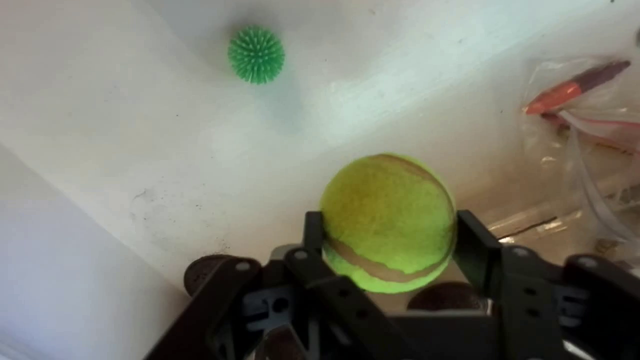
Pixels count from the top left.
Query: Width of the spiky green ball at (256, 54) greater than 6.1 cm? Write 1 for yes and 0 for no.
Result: 0
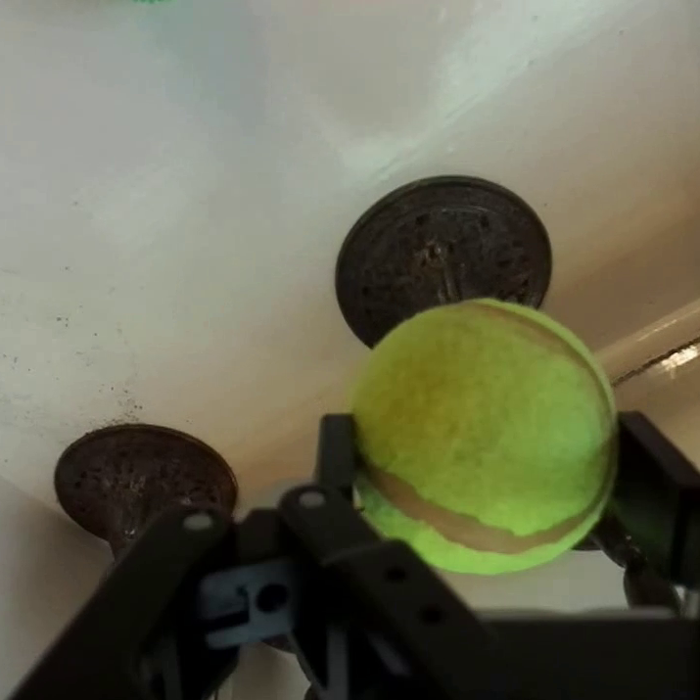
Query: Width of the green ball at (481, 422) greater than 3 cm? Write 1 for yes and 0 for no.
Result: 1
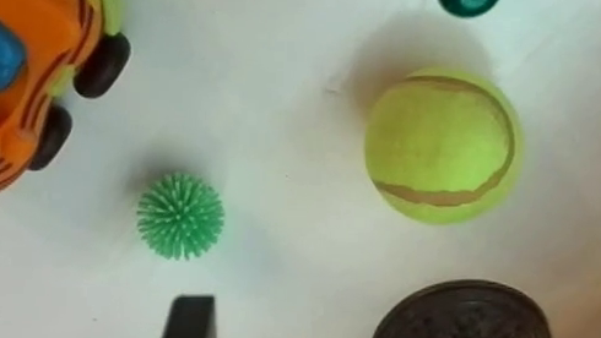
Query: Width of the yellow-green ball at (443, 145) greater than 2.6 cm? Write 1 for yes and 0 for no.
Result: 1
